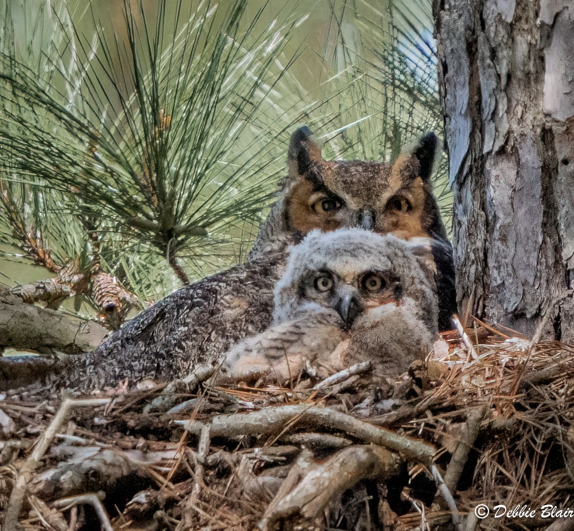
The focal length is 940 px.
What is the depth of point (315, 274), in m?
0.991
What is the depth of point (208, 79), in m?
1.025
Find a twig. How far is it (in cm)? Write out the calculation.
Pixel: (313, 420)
Edge pixels: (177, 422), (434, 450)
Size in the image = sqrt((434 - 177)^2 + (450 - 422)^2) = 259 px
Real size ≈ 22.0 cm
Depth = focal length * real size / size in the image = 940 * 22.0 / 259 = 79.8 cm
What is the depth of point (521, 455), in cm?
80.2
